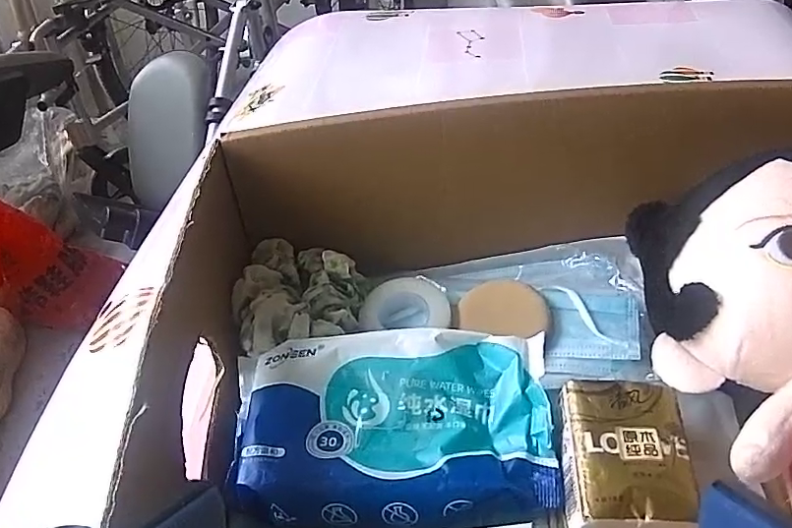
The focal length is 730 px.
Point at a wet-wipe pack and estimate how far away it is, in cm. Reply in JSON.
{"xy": [397, 428], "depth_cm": 31.9}
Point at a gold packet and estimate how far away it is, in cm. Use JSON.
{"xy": [633, 495], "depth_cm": 28.4}
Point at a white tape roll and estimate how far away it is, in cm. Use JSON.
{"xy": [403, 304], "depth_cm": 40.5}
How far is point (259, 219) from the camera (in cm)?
42.2
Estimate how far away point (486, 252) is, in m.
0.441
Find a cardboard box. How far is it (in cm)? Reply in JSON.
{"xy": [403, 188], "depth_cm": 40.8}
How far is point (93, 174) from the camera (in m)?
1.341
